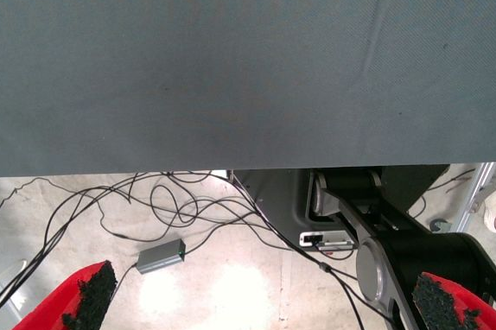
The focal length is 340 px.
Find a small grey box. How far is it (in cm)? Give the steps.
Location: (162, 256)
Edges: (136, 264), (185, 248)
Apparent size = sqrt((185 - 136)^2 + (264 - 248)^2) = 52 px
Physical size ≈ 22.3 cm
Depth = focal length * physical size / apparent size = 340 * 22.3 / 52 = 145.8 cm
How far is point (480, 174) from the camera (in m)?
1.171
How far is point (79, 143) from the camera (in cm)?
23.3
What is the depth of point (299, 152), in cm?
24.3
